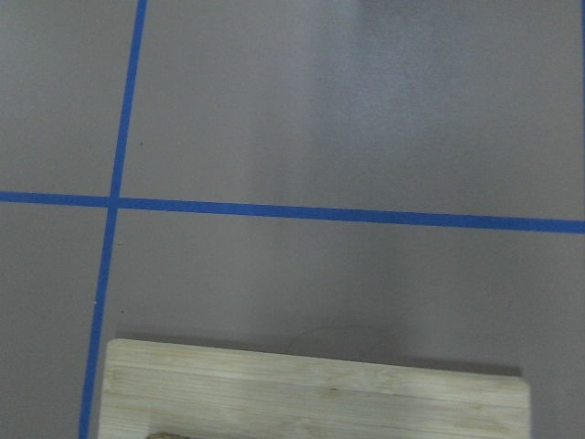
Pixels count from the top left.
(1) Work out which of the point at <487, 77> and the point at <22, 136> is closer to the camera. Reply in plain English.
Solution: The point at <487, 77> is closer.
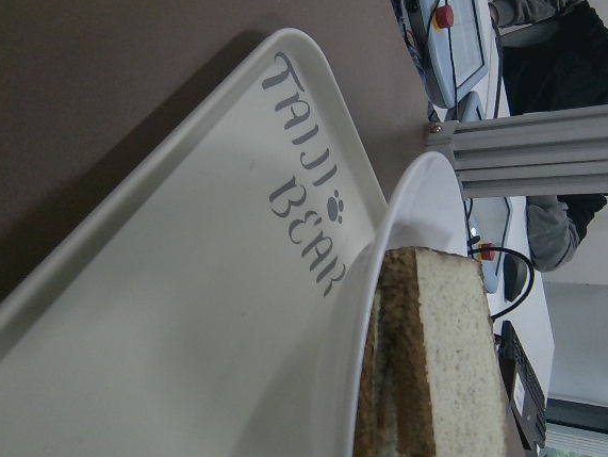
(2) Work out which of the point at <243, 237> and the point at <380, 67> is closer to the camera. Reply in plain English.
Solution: The point at <243, 237> is closer.
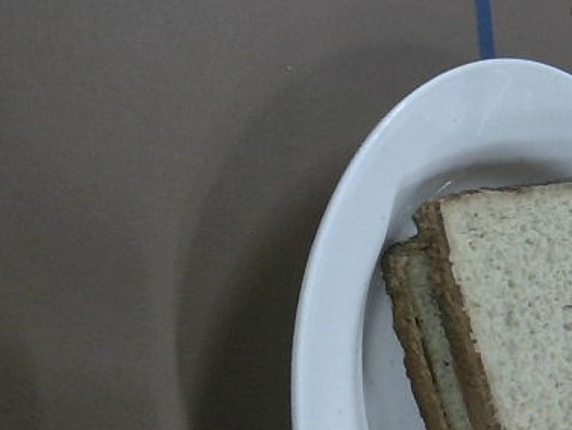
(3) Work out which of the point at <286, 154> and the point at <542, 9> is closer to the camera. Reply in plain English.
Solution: The point at <286, 154> is closer.
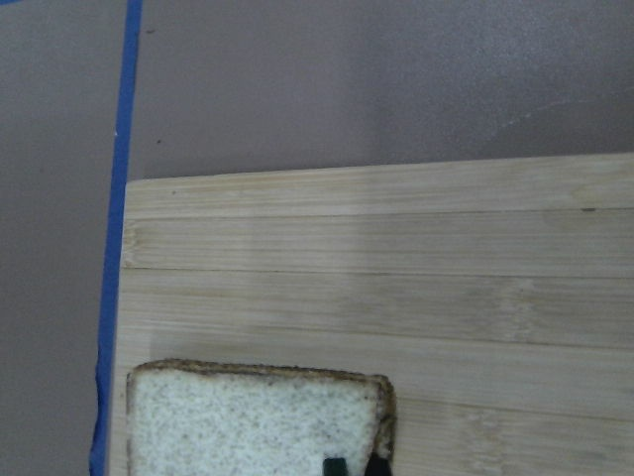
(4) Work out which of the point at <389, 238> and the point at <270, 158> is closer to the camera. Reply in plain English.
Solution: The point at <389, 238> is closer.
